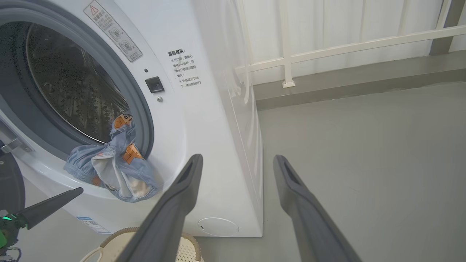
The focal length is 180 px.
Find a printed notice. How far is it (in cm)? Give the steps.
Pixel: (182, 58)
Endpoints: (173, 71), (196, 64)
Span in the image = √((196 - 173)² + (71 - 64)²) = 24 px
True span ≈ 3.2 cm
Depth = focal length × true span / span in the image = 180 × 3.2 / 24 = 24.0 cm
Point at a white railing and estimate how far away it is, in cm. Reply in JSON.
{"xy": [259, 66], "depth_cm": 105.2}
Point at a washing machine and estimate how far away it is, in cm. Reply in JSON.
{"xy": [102, 57], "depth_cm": 24.6}
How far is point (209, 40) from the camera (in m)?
0.22
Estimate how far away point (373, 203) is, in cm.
48.8
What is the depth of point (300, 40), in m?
0.97
